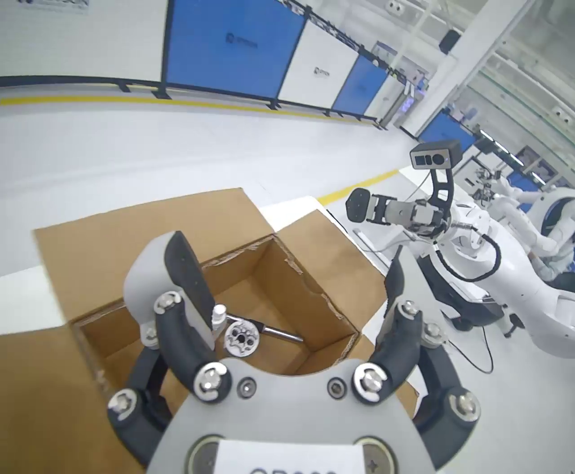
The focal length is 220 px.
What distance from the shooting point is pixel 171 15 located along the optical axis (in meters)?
1.526

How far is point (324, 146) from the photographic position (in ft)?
9.240

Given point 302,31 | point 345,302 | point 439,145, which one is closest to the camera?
point 439,145

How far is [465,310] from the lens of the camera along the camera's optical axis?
1522mm

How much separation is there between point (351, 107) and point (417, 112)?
204.2 cm

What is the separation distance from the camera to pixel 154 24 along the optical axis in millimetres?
1505

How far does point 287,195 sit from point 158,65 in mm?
1567

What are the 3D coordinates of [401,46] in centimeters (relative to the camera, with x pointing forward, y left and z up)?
(424.7, -229.0, 403.3)

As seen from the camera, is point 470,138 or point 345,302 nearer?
point 345,302

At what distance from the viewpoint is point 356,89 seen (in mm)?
3543

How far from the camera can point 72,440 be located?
0.150 meters

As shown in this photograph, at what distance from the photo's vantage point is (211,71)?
2035mm

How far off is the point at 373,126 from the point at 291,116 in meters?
2.482

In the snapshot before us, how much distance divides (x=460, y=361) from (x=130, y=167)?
2621mm

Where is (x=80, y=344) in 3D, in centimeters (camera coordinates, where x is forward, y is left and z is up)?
(19.7, 21.0, -10.6)

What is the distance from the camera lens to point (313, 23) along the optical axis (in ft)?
7.374

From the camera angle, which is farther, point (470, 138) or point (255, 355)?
point (470, 138)

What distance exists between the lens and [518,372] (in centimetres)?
167.5

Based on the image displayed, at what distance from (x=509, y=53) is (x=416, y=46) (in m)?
1.901

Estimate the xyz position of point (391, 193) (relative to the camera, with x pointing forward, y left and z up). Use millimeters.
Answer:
(2857, -1333, 584)

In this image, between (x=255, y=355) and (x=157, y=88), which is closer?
(x=255, y=355)

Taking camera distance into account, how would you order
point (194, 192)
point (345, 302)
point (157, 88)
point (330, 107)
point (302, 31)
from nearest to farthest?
1. point (345, 302)
2. point (194, 192)
3. point (157, 88)
4. point (302, 31)
5. point (330, 107)

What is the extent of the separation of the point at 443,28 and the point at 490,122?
2250 mm
